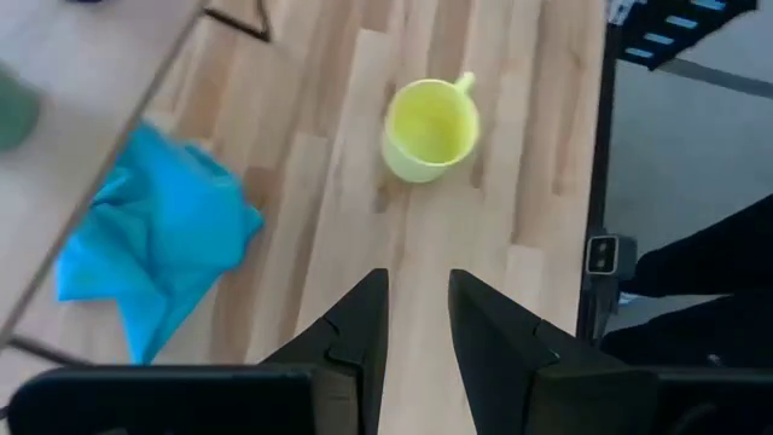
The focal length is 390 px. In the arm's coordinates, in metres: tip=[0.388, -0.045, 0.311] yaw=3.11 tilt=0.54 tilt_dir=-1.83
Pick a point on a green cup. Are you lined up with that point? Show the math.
Green cup: at (19, 102)
Where the gripper would land: (360, 290)
Offset right in the picture ~ -0.228 m
Offset up in the picture ~ 0.119 m
Picture right, in the arm's axes = (cos(yaw), sin(yaw)) = (cos(3.11), sin(3.11)) = (-1.000, 0.032)
Picture up, in the arm's axes = (-sin(yaw), cos(yaw)) = (-0.032, -1.000)
Move = offset right * picture right + offset up * picture up = -0.228 * (-1.000, 0.032) + 0.119 * (-0.032, -1.000) = (0.224, -0.126) m
Goal = tip + move = (0.388, -0.045) + (0.224, -0.126) = (0.612, -0.171) m
Length of the move = sqrt(0.224**2 + (-0.126)**2) = 0.257 m
Lined up (within 0.02 m)? 0.257 >= 0.02, so no
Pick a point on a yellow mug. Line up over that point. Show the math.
Yellow mug: at (430, 126)
Where the gripper would land: (360, 290)
Offset right in the picture ~ 0.078 m
Offset up in the picture ~ 0.186 m
Picture right, in the arm's axes = (cos(yaw), sin(yaw)) = (cos(3.11), sin(3.11)) = (-1.000, 0.032)
Picture up, in the arm's axes = (-sin(yaw), cos(yaw)) = (-0.032, -1.000)
Move = offset right * picture right + offset up * picture up = 0.078 * (-1.000, 0.032) + 0.186 * (-0.032, -1.000) = (-0.084, -0.184) m
Goal = tip + move = (0.388, -0.045) + (-0.084, -0.184) = (0.304, -0.229) m
Length of the move = sqrt((-0.084)**2 + (-0.184)**2) = 0.202 m
Lined up already (within 0.02 m)? 0.202 >= 0.02, so no
